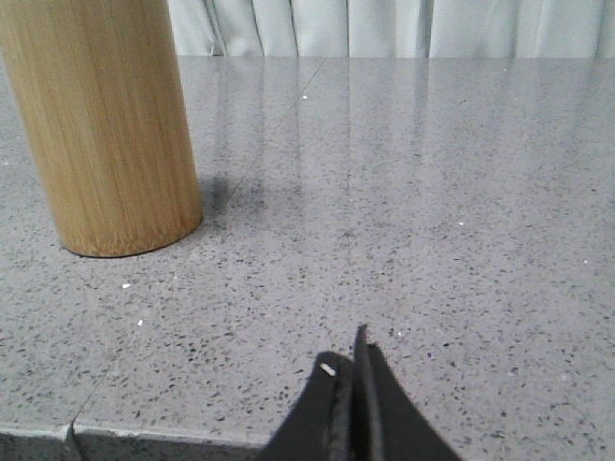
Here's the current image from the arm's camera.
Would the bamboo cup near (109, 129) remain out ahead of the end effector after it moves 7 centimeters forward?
yes
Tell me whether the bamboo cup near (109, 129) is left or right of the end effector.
Pretty sure it's left.
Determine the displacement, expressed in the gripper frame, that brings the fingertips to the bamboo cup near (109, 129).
Go 11.4 centimeters left, 3.4 centimeters up and 15.7 centimeters forward.
